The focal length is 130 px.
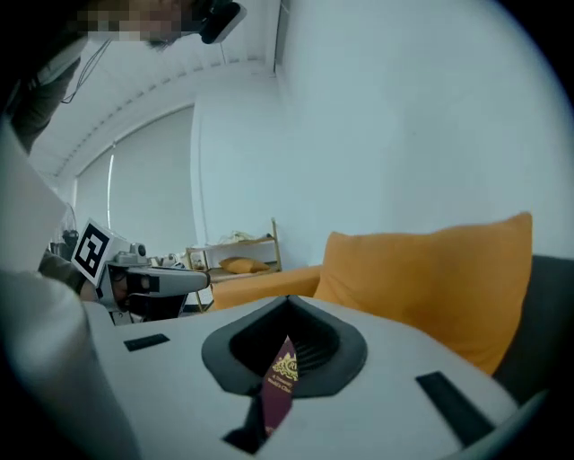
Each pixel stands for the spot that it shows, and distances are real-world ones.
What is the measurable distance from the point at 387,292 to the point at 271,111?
159.9 cm

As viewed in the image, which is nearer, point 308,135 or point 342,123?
point 342,123

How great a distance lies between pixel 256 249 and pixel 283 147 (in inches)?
37.06

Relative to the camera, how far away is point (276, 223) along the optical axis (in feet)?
3.763

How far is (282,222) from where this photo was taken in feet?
3.785

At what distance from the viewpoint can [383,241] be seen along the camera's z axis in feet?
0.925

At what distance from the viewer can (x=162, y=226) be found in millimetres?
1131

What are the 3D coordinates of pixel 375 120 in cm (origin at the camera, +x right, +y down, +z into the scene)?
(29.5, -36.6, 34.0)

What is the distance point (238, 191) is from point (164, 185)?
0.908 m

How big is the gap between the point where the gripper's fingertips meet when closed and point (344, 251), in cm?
34.0

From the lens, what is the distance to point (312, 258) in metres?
1.074

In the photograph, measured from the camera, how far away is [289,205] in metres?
1.155

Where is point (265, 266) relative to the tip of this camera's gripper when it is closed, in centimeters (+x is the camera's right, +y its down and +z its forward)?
(-15.1, 21.2, 82.4)

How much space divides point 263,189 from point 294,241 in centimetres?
52.3

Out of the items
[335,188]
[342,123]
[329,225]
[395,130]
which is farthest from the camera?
[329,225]

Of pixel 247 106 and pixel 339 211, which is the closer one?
pixel 339 211

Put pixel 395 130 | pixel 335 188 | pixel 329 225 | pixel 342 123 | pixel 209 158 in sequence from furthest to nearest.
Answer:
pixel 209 158
pixel 329 225
pixel 335 188
pixel 342 123
pixel 395 130

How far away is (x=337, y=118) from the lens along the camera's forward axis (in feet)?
1.708

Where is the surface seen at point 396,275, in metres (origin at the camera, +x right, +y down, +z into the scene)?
(0.211, 0.090, 0.214)

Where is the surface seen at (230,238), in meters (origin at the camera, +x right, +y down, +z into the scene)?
(-0.419, 0.071, 0.946)

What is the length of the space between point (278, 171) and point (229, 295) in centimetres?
101.3

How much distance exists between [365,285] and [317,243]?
28.58 inches

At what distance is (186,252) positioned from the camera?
82.7 cm

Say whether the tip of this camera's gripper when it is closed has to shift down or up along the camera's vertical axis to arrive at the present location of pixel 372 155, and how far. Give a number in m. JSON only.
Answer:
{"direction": "up", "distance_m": 0.313}

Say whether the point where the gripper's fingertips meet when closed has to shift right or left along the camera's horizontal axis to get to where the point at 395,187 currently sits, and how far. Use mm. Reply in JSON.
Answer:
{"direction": "right", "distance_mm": 339}

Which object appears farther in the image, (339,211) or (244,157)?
(244,157)

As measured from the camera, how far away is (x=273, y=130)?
1.108m
